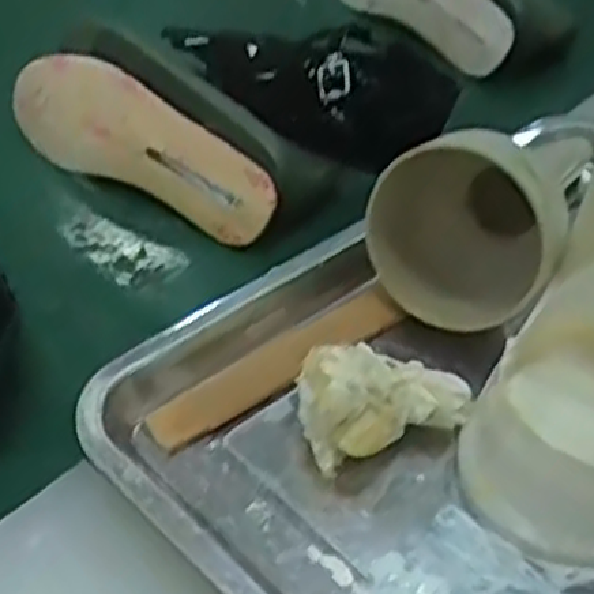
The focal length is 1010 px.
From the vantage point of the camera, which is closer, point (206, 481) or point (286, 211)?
point (206, 481)

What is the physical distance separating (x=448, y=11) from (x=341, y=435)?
18.88 inches

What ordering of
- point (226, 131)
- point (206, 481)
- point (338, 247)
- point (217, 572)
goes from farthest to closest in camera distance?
point (226, 131) > point (338, 247) > point (206, 481) > point (217, 572)

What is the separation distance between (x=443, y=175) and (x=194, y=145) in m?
0.174

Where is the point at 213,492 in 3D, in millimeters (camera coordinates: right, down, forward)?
(-36, 83, 425)

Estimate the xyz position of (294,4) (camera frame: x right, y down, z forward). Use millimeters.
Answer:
(-2, -248, 878)

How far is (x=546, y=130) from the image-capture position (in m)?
0.679

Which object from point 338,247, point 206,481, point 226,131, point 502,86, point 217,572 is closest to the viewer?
point 217,572

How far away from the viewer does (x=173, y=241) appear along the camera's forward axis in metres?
0.634

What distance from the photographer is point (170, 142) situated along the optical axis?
0.626 metres

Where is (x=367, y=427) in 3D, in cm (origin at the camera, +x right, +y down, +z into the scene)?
(3.0, 5.6, 42.7)

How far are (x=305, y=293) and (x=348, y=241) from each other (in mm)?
40

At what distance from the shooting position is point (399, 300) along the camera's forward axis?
0.501 metres

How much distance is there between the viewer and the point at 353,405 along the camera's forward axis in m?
0.429

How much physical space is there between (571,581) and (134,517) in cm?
17.8

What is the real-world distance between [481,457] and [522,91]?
0.508 metres

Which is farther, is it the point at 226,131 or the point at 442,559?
the point at 226,131

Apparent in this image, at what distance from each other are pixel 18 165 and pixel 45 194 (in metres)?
0.035

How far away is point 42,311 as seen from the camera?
57.2 cm

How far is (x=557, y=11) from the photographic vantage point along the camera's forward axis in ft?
2.722

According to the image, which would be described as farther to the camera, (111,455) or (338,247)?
(338,247)

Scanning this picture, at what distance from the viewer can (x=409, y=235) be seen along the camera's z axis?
1.681ft

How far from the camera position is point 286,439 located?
457 millimetres
